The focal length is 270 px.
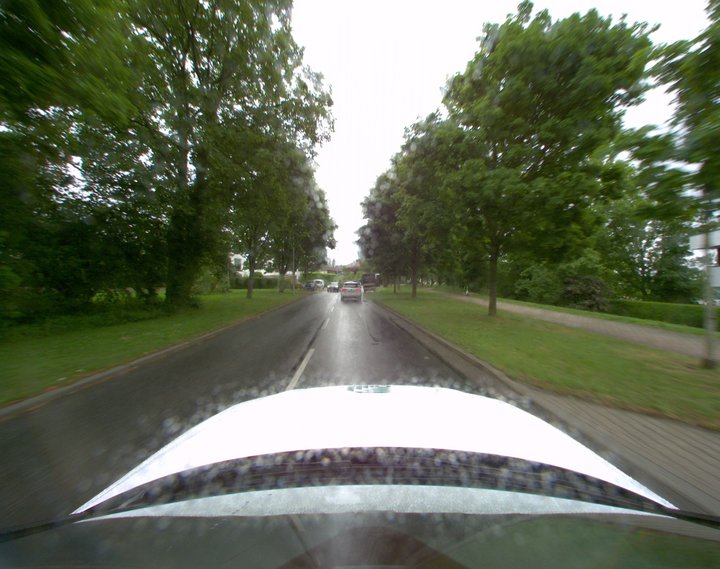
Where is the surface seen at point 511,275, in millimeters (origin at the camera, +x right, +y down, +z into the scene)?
(18011, -933, 33111)

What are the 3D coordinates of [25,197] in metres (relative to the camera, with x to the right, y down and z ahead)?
(-11.75, -2.89, 9.32)

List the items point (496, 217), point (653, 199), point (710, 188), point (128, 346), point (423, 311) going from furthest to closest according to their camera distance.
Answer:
point (423, 311) → point (496, 217) → point (128, 346) → point (653, 199) → point (710, 188)

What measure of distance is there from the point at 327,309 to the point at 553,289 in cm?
1924

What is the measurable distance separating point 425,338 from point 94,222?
14206 millimetres

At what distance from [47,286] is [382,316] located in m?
12.6

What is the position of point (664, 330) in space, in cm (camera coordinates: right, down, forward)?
(994, 156, 895)

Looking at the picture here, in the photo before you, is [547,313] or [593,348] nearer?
[593,348]

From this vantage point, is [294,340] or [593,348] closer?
[593,348]

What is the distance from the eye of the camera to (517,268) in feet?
112

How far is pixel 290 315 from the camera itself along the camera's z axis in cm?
1331

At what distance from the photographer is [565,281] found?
23132 mm

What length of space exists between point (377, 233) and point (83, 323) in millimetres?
15905

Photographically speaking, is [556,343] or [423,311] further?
[423,311]

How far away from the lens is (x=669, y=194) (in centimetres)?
472

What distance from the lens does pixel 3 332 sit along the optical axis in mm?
7419

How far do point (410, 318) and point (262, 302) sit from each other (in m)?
11.8

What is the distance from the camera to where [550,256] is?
29.7 ft

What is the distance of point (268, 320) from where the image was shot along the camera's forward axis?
38.6 feet

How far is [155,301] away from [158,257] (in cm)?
238

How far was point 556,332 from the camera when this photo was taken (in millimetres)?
7190

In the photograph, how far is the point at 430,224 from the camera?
28.7 feet

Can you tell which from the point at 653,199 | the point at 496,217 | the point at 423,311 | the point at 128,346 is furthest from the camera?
the point at 423,311
